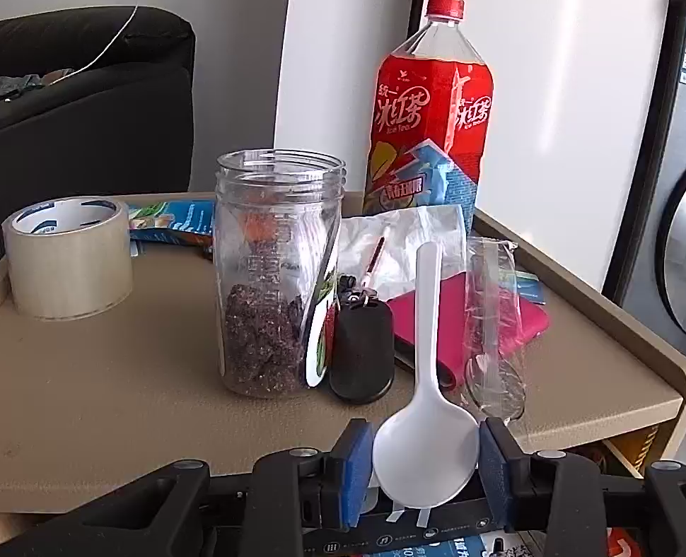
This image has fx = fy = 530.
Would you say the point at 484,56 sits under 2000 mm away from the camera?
yep
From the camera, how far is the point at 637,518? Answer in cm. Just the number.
8.0
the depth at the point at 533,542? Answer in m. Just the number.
0.278
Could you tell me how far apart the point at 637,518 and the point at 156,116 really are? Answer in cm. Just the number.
138.8
